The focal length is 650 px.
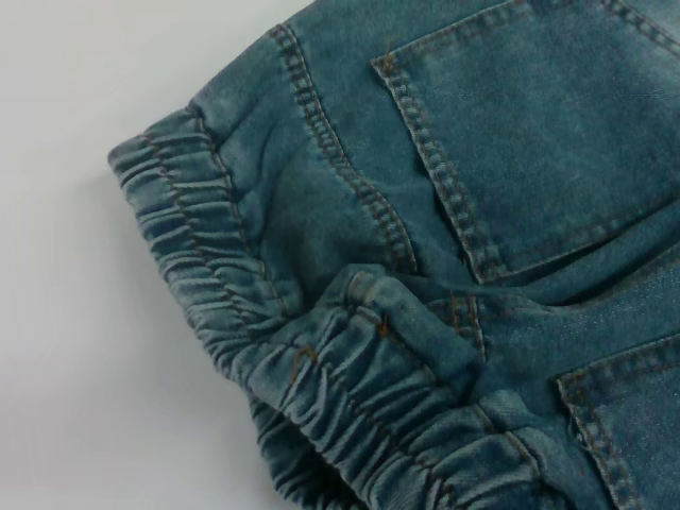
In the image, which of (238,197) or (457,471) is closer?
(457,471)

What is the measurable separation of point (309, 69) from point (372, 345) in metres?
0.13

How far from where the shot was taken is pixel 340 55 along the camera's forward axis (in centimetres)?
30.1

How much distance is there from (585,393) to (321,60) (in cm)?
18.4

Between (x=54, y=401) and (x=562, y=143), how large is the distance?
9.58 inches

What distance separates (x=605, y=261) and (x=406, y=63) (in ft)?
0.41

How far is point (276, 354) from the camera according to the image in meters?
0.25

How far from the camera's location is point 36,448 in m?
0.27

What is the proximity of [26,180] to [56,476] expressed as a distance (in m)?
0.13

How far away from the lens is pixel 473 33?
304 millimetres

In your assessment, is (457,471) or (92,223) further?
(92,223)

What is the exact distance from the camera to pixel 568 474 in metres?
0.24

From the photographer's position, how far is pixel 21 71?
321 millimetres

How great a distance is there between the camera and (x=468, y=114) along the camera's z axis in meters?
0.29

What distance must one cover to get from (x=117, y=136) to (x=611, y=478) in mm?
257

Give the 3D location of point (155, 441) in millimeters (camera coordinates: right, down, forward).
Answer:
(-72, 74, 264)

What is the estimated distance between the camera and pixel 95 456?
10.35 inches

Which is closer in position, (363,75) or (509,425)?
(509,425)

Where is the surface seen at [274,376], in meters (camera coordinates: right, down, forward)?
(-0.023, 0.045, 0.249)

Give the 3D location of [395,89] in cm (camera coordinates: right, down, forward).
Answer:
(2.8, -7.8, 29.9)

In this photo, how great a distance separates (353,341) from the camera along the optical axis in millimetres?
250
